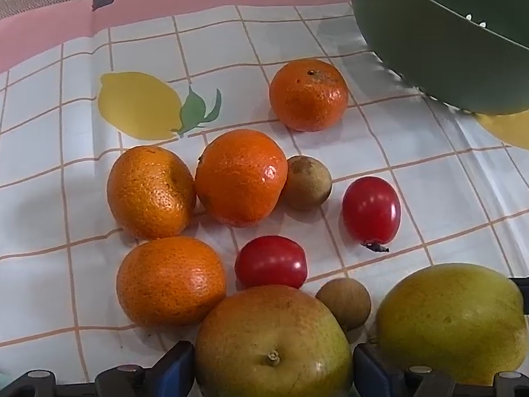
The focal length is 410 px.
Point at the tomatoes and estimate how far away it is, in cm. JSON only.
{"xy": [371, 209], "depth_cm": 19.7}
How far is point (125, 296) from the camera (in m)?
0.159
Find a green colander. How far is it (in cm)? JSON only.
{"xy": [469, 23], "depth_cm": 16.8}
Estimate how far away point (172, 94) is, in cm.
23.7
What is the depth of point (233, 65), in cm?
25.2
